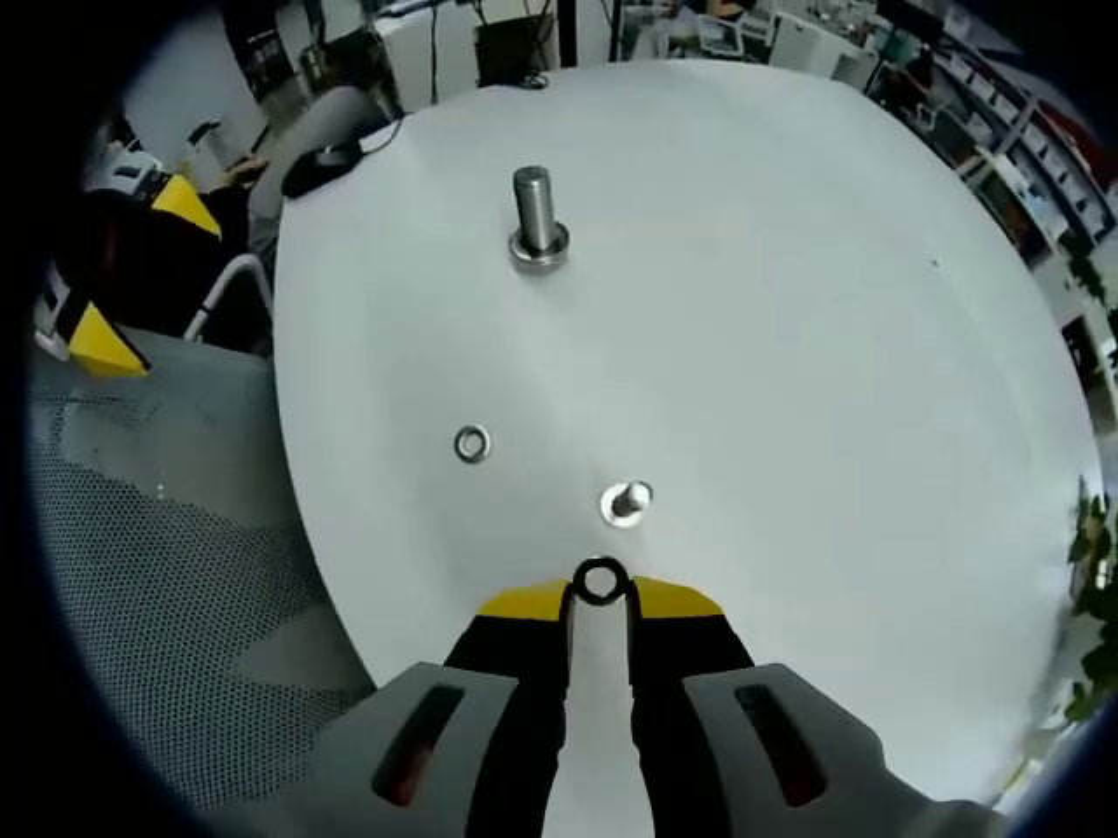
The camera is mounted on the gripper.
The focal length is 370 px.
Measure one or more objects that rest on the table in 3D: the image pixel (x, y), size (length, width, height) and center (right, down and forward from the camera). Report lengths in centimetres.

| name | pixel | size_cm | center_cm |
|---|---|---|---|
| large silver bolt | [540, 241] | [3.3, 2.5, 6.7] | [-1.4, -10.7, 18.6] |

